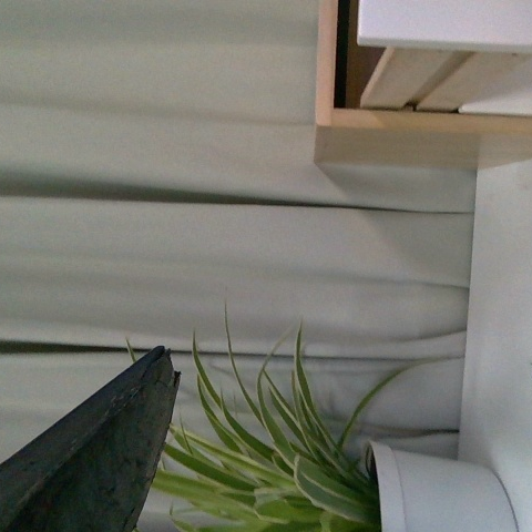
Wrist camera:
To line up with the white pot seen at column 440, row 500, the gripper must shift right.
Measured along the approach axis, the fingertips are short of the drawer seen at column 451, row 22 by 12.4 cm.
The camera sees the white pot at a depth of 43.4 cm.
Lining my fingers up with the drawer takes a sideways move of 4.8 cm right.
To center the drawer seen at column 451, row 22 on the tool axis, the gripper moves 4.8 cm right and 6.6 cm up.
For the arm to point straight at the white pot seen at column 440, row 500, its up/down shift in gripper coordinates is 34.5 cm down.
